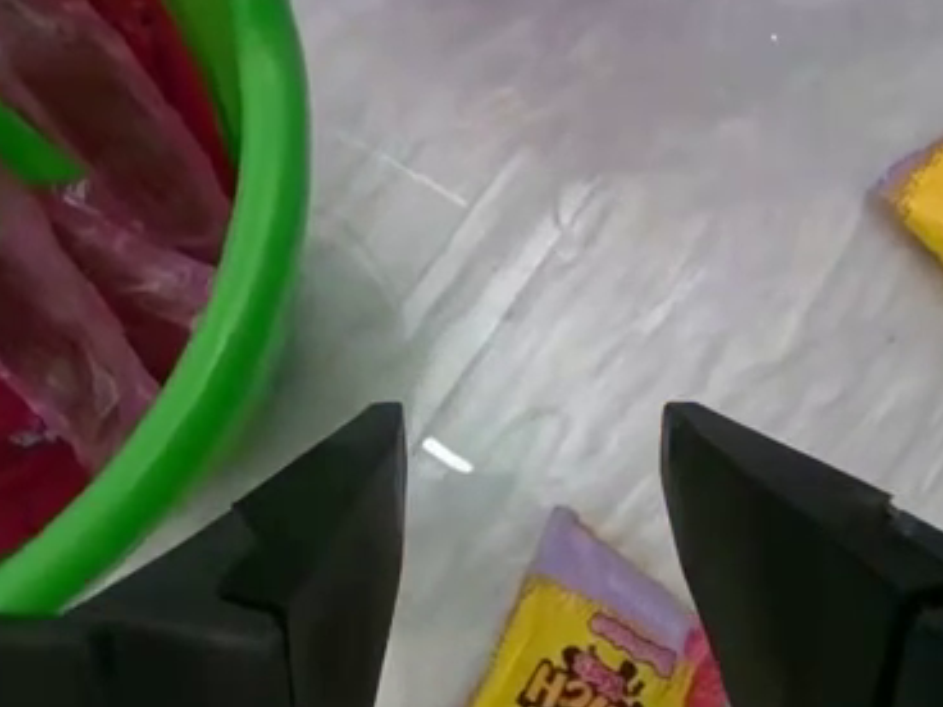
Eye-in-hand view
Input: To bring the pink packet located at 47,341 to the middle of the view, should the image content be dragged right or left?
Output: Right.
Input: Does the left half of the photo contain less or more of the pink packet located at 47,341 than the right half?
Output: More.
